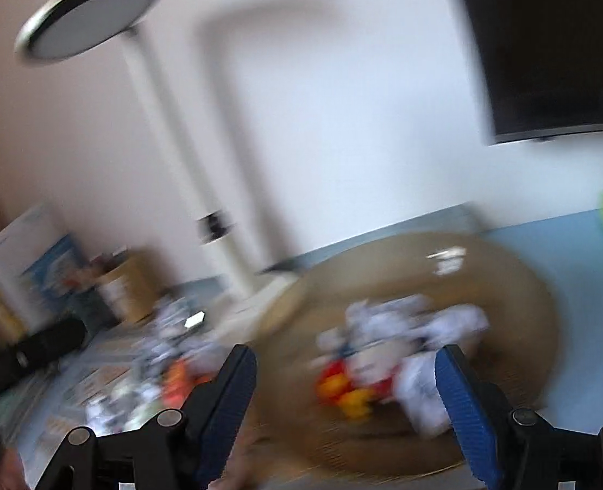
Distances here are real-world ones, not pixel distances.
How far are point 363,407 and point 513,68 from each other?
13.62 inches

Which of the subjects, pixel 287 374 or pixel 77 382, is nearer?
pixel 287 374

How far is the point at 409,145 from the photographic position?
1.330 feet

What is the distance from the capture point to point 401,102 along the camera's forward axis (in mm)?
380

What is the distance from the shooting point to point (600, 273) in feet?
0.900

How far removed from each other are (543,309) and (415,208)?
0.869 ft

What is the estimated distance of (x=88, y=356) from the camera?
1.783 ft

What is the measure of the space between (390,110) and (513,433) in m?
0.399

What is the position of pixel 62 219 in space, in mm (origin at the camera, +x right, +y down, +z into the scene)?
(-532, -63, 603)

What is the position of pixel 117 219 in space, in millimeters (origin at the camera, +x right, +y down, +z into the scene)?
(-351, -52, 566)

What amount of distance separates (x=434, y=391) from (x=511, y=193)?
13.01 inches

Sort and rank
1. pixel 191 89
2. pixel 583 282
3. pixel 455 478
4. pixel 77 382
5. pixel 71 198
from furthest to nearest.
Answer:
pixel 71 198 > pixel 77 382 > pixel 191 89 > pixel 583 282 > pixel 455 478

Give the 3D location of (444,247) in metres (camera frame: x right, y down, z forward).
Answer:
(0.150, 0.002, 0.331)

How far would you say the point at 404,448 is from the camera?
0.206m

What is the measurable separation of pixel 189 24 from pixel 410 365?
19.24 inches

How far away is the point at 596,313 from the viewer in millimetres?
238

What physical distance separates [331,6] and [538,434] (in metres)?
0.440

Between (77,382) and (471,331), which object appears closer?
(471,331)

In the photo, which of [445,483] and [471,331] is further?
[471,331]

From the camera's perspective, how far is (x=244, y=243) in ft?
1.754

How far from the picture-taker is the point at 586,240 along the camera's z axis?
1.072 feet

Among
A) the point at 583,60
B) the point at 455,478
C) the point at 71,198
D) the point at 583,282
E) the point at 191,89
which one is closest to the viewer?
the point at 455,478

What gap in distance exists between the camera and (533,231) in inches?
15.38
